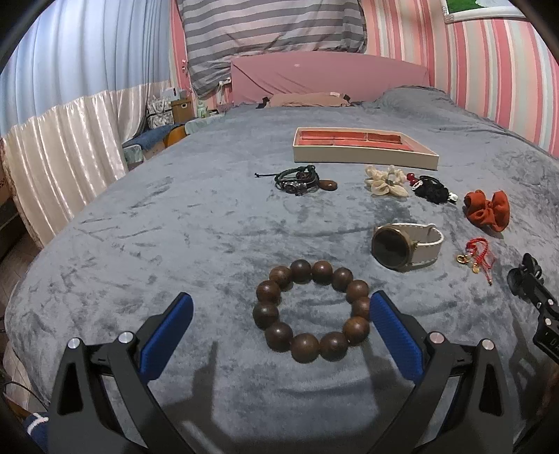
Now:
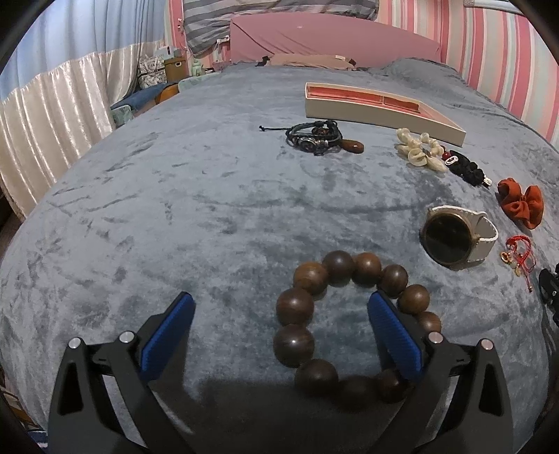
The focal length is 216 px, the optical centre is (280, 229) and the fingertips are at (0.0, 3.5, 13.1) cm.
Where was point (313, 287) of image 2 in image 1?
[279, 280]
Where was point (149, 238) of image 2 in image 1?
[174, 256]
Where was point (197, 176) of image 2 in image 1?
[207, 214]
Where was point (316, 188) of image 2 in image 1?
[292, 221]
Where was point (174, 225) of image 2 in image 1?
[191, 248]
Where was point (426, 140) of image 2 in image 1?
[392, 171]
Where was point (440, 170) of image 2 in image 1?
[402, 196]
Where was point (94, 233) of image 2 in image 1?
[128, 253]
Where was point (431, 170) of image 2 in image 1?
[394, 197]
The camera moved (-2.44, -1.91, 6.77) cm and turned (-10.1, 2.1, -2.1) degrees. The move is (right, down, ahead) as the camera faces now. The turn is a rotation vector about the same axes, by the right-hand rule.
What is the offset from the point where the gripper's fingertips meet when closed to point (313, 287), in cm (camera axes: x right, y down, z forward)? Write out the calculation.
Same point in image 1: (279, 280)
Lens distortion: small
With the camera's turn undone = (279, 280) rotated by (10.1, -2.1, 2.1) degrees = (270, 241)
Shift in y = 241 - 287 = -46 px
Pixels from centre = 241 - 229 = 12 px
Depth = (focal length * move down - pixels from centre * move ahead) / shift = (216 * (-1.91) - 12 * 6.77) / (-46) = (-412.56 - 81.24) / (-46) = -493.8 / (-46) = 10.7 cm
Right of the camera = (x - centre x) * depth / focal length = (313 - 280) * 10.7 / 216 = 1.6 cm
Down from the camera = (y - centre y) * depth / focal length = (287 - 229) * 10.7 / 216 = 2.9 cm
From the fingertips = (right, down, depth) - fingertips = (1.6, 2.9, 10.7) - (0.0, 3.5, 13.1) = (1.6, -0.6, -2.4) cm
Between the fingers? maybe
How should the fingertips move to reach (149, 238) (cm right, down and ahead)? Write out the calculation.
Same point in image 1: (174, 256)
Lens distortion: too large to triangulate
Estimated depth: about 14.4 cm
Right of the camera: about -10.0 cm
Down from the camera: about 0.7 cm
From the fingertips = (right, down, depth) - fingertips = (-10.0, 0.7, 14.4) - (0.0, 3.5, 13.1) = (-10.0, -2.8, 1.3) cm
Between the fingers? no
